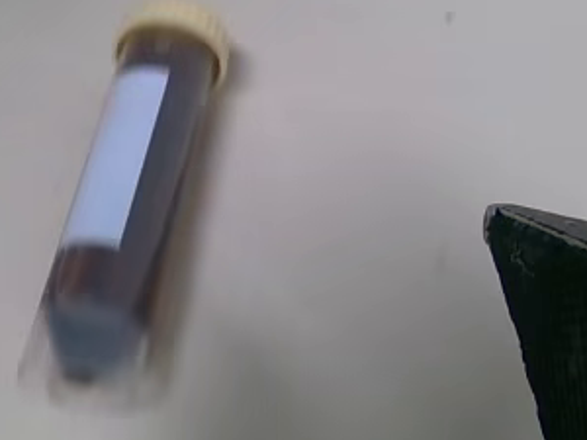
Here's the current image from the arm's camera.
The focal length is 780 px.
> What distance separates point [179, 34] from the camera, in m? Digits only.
0.22
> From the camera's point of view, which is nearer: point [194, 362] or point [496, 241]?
point [496, 241]
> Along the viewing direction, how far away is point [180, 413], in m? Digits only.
0.18
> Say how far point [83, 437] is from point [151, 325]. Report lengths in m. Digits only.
0.03
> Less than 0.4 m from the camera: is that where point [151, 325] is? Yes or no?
yes
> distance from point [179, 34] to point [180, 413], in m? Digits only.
0.11
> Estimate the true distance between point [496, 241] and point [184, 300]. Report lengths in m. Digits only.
0.11
